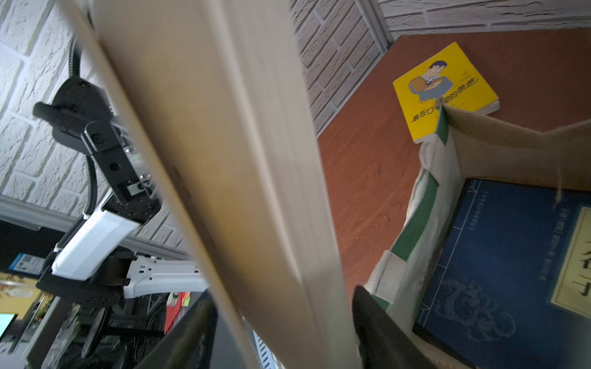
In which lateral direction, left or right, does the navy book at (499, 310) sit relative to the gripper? Right
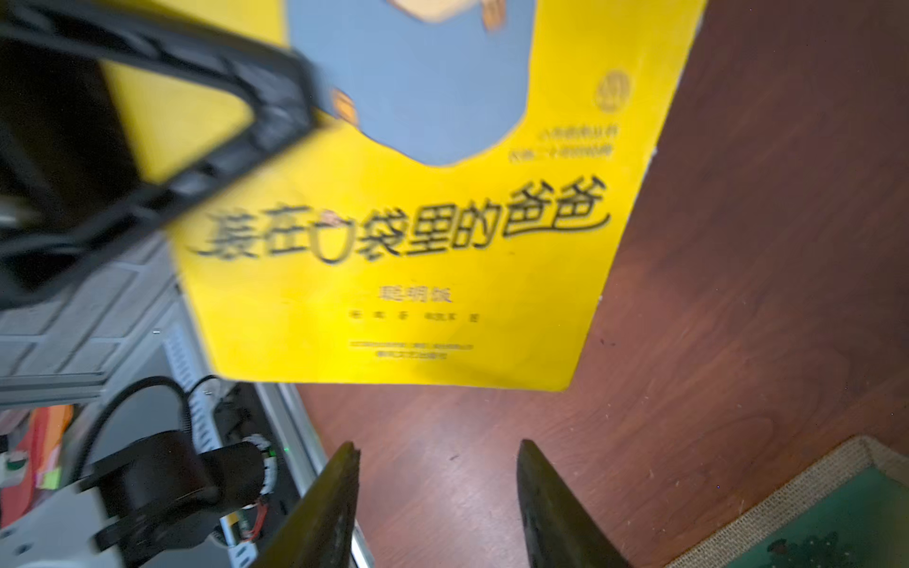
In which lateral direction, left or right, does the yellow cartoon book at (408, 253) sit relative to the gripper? Left
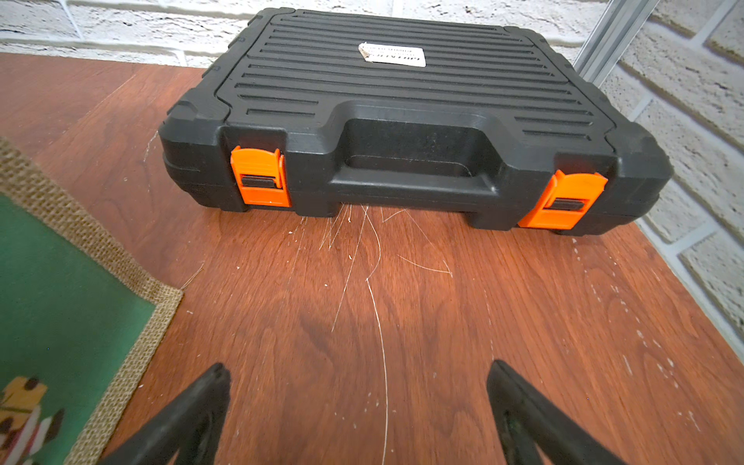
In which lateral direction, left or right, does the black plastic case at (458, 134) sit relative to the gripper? Right
